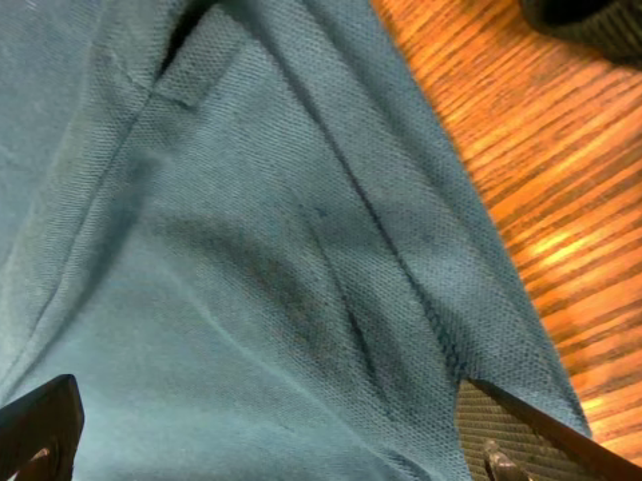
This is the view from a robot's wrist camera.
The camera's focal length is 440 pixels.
**Distance, the surface at 634,434 to the surface at 480,452? In cm, please. Answer in a sentence.**
Going straight from the surface at 634,434 to the surface at 480,452 covers 6.3 cm.

**The surface at 143,322 from the surface at 391,140, distance? In cm, please. Answer in a sentence.**
The actual distance between the surface at 143,322 and the surface at 391,140 is close to 11.5 cm.

**Along the camera's viewing axis, how much farther is the surface at 143,322 than the surface at 480,452? In cm, please. Answer in a sentence.**
How much farther the surface at 143,322 is than the surface at 480,452 from the camera: 7.2 cm.

**So how far away from us is the surface at 391,140 in this picture? In cm, please. Answer in a sentence.**
Seen from the camera, the surface at 391,140 lies at a depth of 10.7 cm.

**How far back from the lens is the surface at 634,434? In cm, please. Use a full sentence.**
The distance from the camera to the surface at 634,434 comes out to 12.4 cm.

